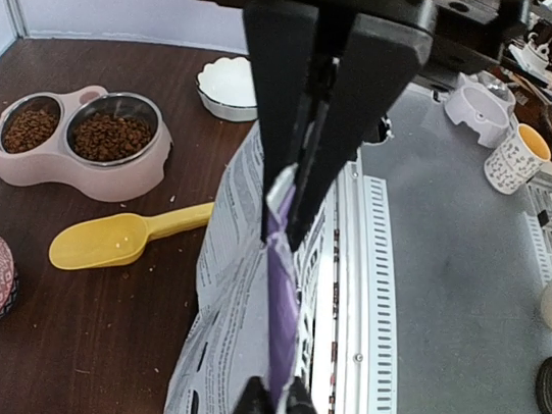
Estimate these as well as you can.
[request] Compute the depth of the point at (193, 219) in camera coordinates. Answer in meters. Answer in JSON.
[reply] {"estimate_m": 0.407}
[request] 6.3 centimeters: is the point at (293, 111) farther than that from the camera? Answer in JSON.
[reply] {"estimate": true}
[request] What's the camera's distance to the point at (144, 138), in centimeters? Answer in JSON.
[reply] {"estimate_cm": 44.9}
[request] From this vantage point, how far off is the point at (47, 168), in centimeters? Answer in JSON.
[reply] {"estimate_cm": 40.7}
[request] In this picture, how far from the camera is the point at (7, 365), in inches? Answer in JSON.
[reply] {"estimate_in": 11.4}
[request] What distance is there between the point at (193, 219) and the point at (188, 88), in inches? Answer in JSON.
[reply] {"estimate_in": 11.2}
